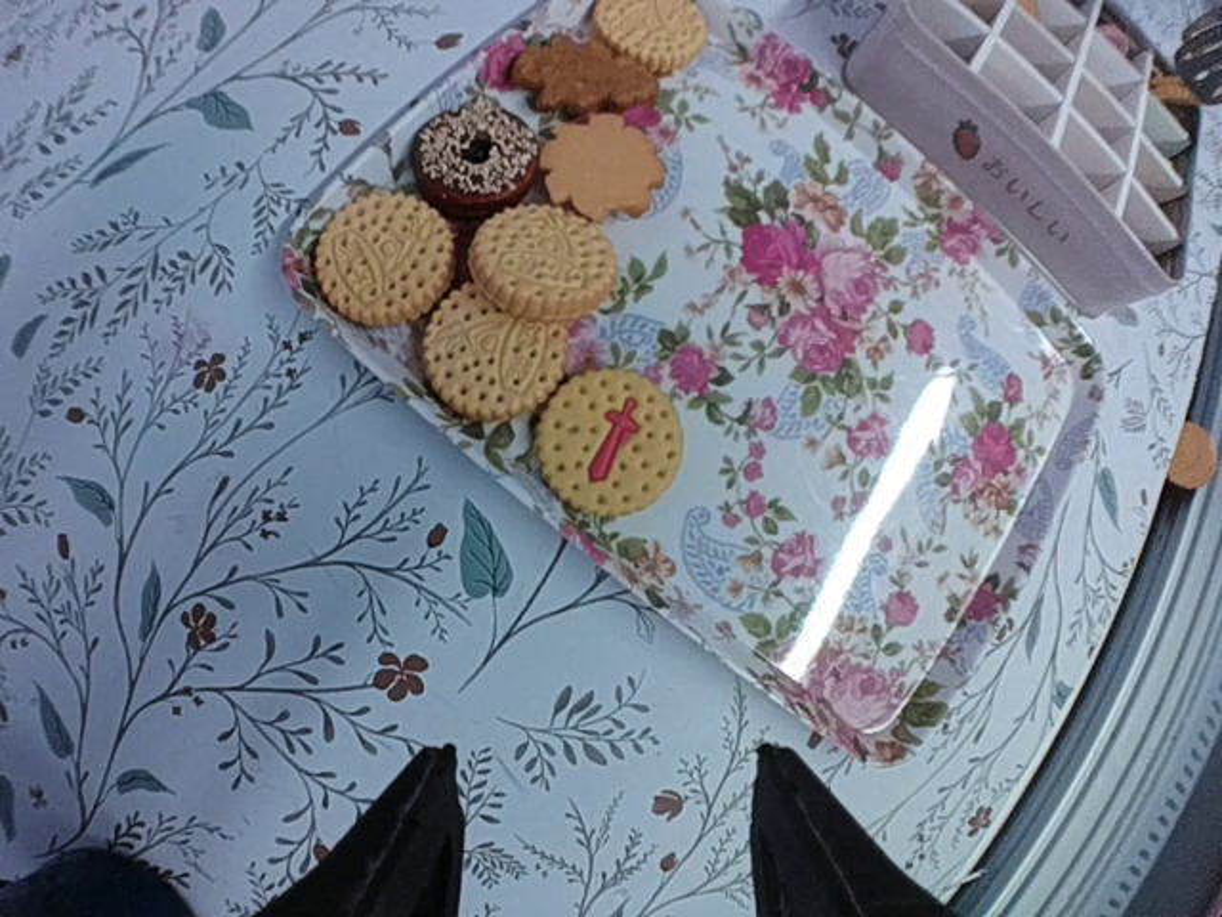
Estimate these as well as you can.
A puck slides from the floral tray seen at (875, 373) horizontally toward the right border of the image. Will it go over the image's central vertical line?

no

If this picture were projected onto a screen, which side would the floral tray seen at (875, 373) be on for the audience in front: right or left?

right

